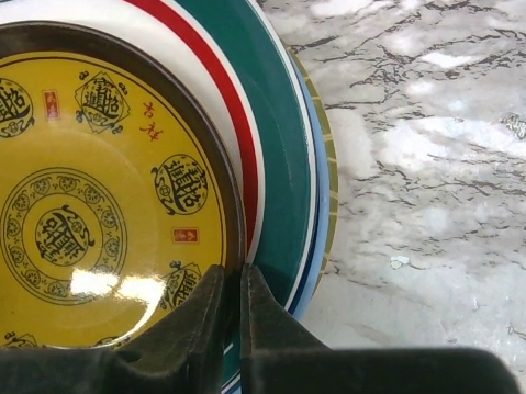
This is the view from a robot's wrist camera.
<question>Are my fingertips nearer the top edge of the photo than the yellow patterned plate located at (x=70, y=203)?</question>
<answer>No.</answer>
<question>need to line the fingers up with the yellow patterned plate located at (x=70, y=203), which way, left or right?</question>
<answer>Left.</answer>
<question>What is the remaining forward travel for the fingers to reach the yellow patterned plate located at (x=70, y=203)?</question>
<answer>3.2 centimetres.</answer>
